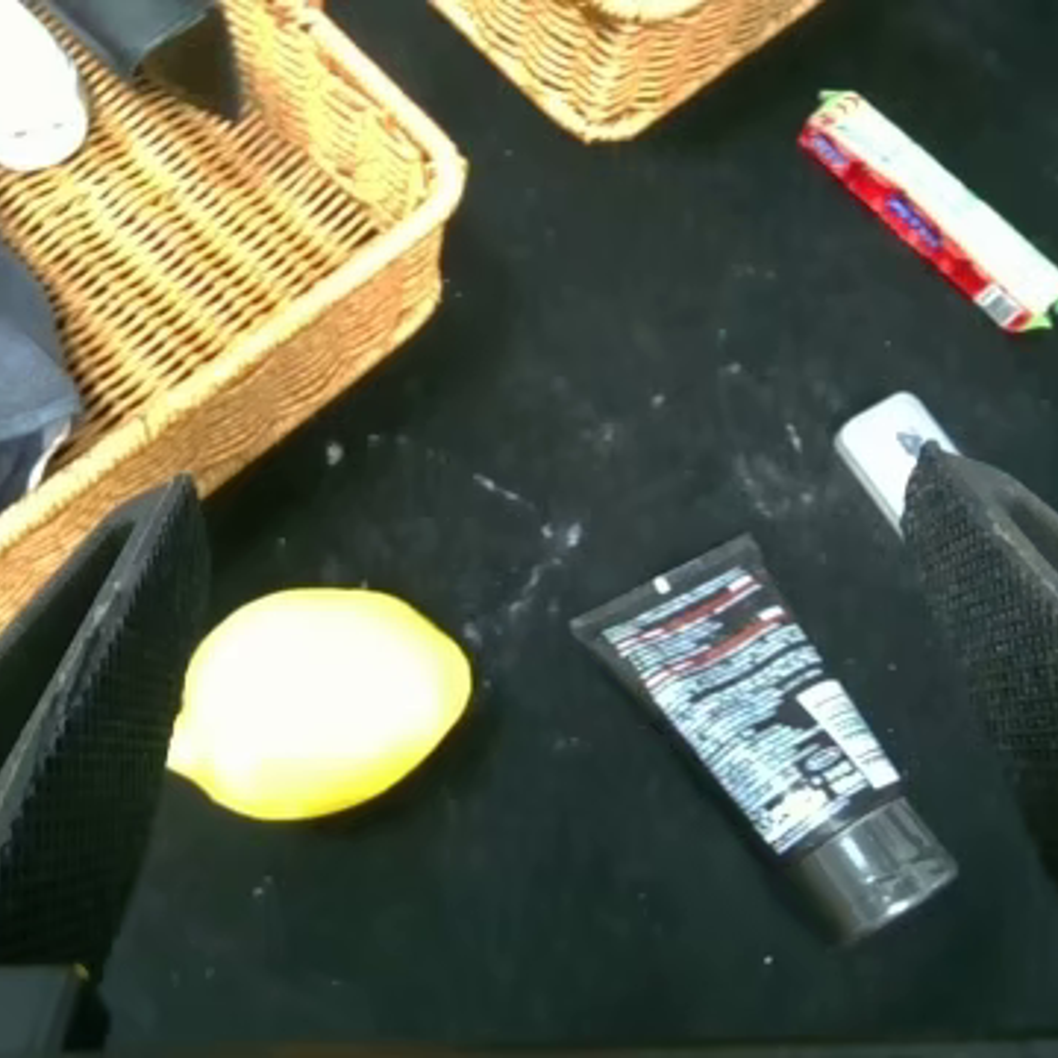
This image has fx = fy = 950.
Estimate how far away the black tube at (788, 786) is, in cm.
29.5
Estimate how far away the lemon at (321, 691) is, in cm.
26.2
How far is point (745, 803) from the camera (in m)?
0.291
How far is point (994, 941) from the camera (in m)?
0.314
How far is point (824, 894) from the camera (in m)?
0.277
